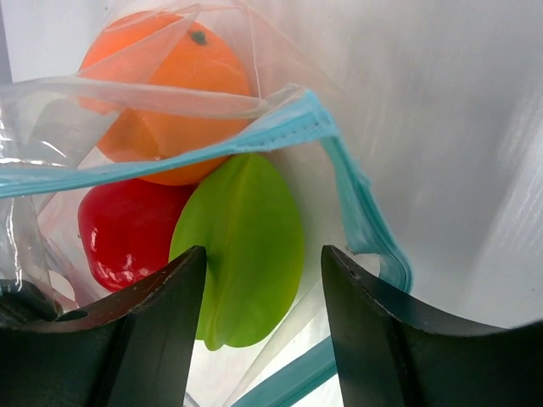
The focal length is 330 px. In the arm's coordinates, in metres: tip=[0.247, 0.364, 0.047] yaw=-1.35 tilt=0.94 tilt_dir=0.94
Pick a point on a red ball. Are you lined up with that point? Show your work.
Red ball: pixel (127, 229)
Spot straight below the gripper: (263, 251)
Error right in the image ≈ -0.052 m
Error up in the image ≈ 0.007 m
Image right, in the arm's axes = (cos(yaw), sin(yaw)) = (cos(-1.35), sin(-1.35)) = (0.219, -0.976)
Image up, in the arm's axes = (-sin(yaw), cos(yaw)) = (0.976, 0.219)
Move = error right · image right + error up · image up = -0.052 · (0.219, -0.976) + 0.007 · (0.976, 0.219) = (-0.005, 0.052) m
Target = tip + move = (0.247, 0.364) + (-0.005, 0.052) = (0.242, 0.416) m
Length of the move = √((-0.005)² + 0.052²) = 0.052 m
Lined up (within 0.02 m)? 0.052 ≥ 0.02, so no
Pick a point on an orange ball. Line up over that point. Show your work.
Orange ball: pixel (170, 93)
Spot straight below the gripper: (263, 251)
Error right in the image ≈ -0.030 m
Error up in the image ≈ 0.067 m
Image right, in the arm's axes = (cos(yaw), sin(yaw)) = (cos(-1.35), sin(-1.35)) = (0.219, -0.976)
Image up, in the arm's axes = (-sin(yaw), cos(yaw)) = (0.976, 0.219)
Move = error right · image right + error up · image up = -0.030 · (0.219, -0.976) + 0.067 · (0.976, 0.219) = (0.059, 0.044) m
Target = tip + move = (0.247, 0.364) + (0.059, 0.044) = (0.306, 0.408) m
Length of the move = √(0.059² + 0.044²) = 0.074 m
Lined up before moving (within 0.02 m)? 0.074 ≥ 0.02, so no
